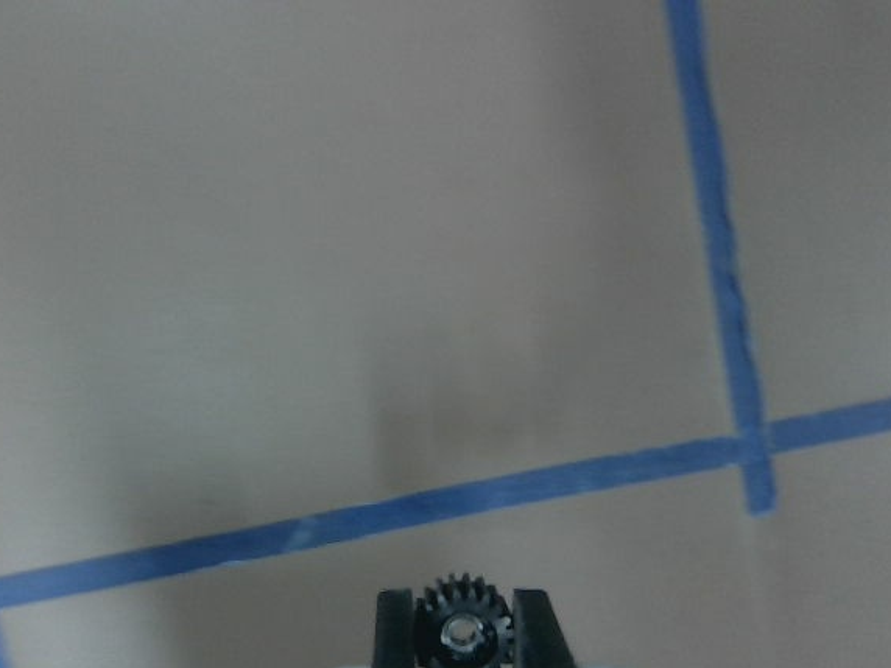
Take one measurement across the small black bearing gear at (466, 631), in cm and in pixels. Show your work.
Physical size ~ 1.9 cm
Opposite edges: (415, 631), (511, 631)
Size in the image = 511 - 415 = 96 px
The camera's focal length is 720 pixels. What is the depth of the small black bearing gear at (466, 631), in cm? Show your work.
Distance from the camera = focal length * physical size / size in the image = 720 * 1.9 / 96 = 14.2 cm
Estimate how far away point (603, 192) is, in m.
0.208
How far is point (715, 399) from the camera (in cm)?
21.6
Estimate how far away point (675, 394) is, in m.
0.215
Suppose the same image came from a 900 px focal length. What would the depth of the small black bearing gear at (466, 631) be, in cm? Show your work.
Distance from the camera = focal length * physical size / size in the image = 900 * 1.9 / 96 = 17.8 cm
